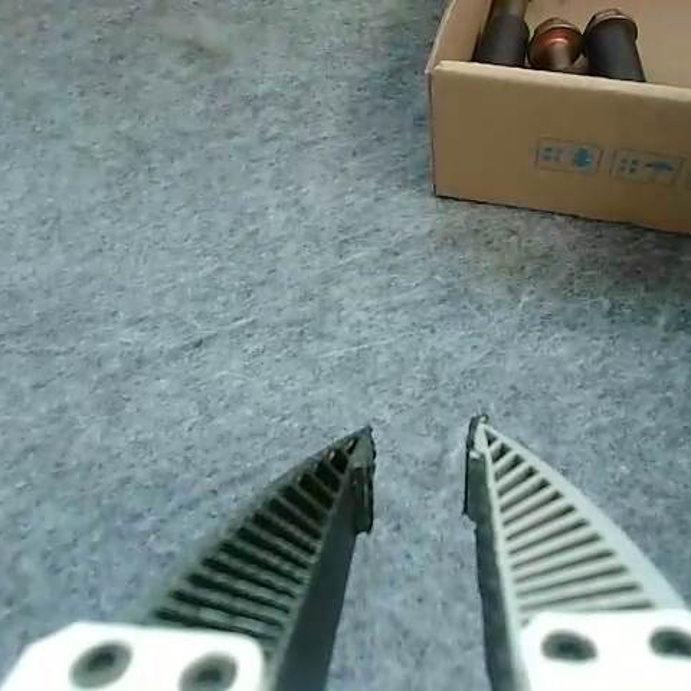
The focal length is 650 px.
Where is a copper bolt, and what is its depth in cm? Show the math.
Location: (554, 46)
Edges: (531, 38), (579, 54)
Apparent size = sqrt((579 - 531)^2 + (54 - 38)^2) = 51 px
Physical size ≈ 1.9 cm
Distance = focal length * physical size / apparent size = 650 * 1.9 / 51 = 24.2 cm
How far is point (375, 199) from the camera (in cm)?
22.5
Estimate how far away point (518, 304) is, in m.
0.199
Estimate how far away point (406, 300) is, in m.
0.203
